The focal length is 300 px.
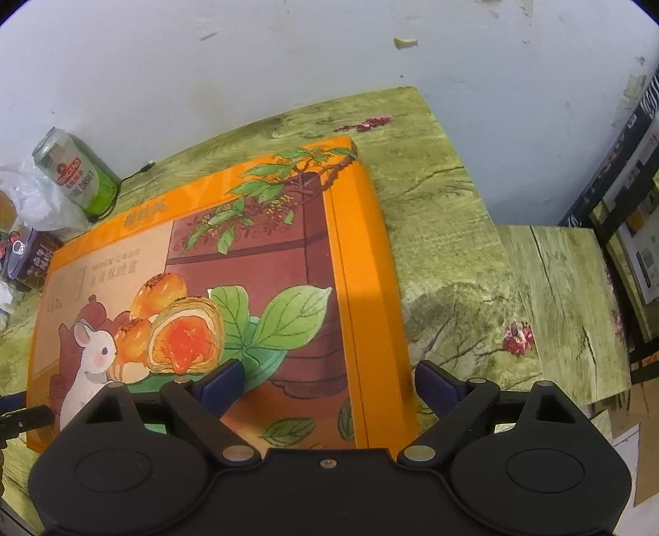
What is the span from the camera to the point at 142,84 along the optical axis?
266 mm

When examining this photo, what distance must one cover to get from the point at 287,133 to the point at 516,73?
33.7 centimetres

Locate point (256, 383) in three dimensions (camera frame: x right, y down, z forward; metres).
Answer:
(-0.038, 0.048, 0.150)

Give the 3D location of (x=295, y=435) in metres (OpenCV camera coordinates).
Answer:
(-0.016, 0.068, 0.132)

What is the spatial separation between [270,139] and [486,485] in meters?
0.378

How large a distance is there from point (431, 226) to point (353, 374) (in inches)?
6.18

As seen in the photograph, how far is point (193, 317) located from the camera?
0.182 meters

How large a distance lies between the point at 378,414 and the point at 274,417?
0.050m

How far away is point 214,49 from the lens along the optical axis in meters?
0.254

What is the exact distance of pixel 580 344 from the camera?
1.417ft

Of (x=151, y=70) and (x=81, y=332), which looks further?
(x=151, y=70)

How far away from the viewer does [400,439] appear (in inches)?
4.81

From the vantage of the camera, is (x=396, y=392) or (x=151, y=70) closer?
(x=396, y=392)

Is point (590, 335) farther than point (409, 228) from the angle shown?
Yes

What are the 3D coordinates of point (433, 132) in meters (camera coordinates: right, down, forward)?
(0.110, -0.168, 0.287)

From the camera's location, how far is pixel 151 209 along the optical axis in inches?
9.79

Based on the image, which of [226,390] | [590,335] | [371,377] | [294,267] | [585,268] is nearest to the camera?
[226,390]

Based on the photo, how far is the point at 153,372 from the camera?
0.563 feet

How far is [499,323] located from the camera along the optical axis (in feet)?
0.655

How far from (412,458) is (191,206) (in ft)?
0.811

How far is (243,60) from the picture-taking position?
276 mm

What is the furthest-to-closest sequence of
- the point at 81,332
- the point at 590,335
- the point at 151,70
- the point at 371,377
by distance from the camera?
the point at 590,335
the point at 151,70
the point at 81,332
the point at 371,377

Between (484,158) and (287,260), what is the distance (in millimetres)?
450
